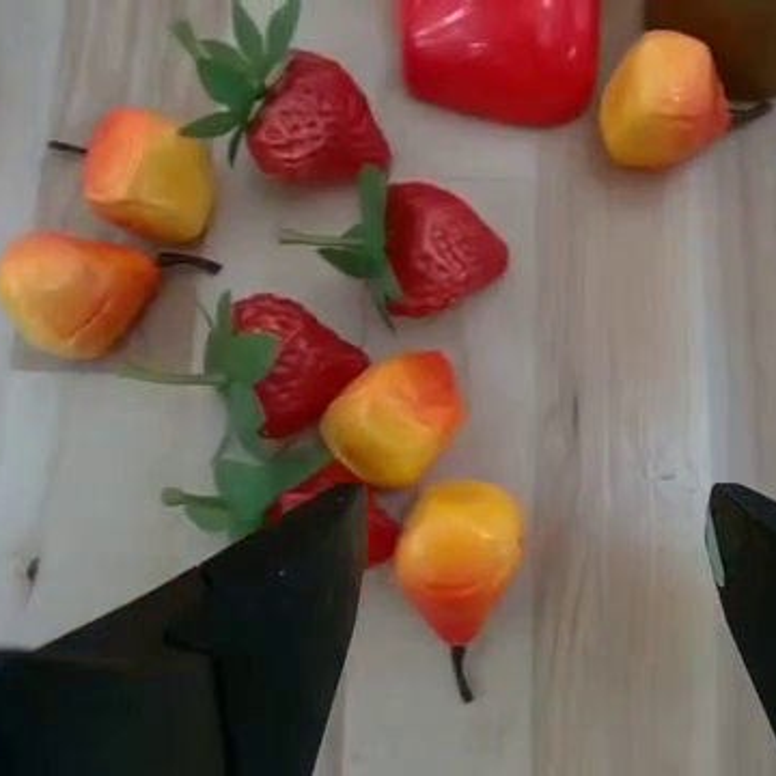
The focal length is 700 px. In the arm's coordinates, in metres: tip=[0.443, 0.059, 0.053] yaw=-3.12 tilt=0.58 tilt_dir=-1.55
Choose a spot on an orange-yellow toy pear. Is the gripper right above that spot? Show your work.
Orange-yellow toy pear: pixel (455, 548)
Going straight down, the gripper lands at: (522, 518)
Error right in the image ≈ -0.014 m
Error up in the image ≈ -0.006 m
Image right, in the arm's axes = (cos(yaw), sin(yaw)) = (cos(-3.12), sin(-3.12)) = (-1.000, -0.022)
Image up, in the arm's axes = (-sin(yaw), cos(yaw)) = (0.022, -1.000)
Move = error right · image right + error up · image up = -0.014 · (-1.000, -0.022) + (-0.006) · (0.022, -1.000) = (0.014, 0.006) m
Target = tip + move = (0.443, 0.059) + (0.014, 0.006) = (0.457, 0.065) m
Distance to move = √(0.014² + 0.006²) = 0.015 m
Lined up (within 0.02 m)? 0.015 < 0.02, so yes
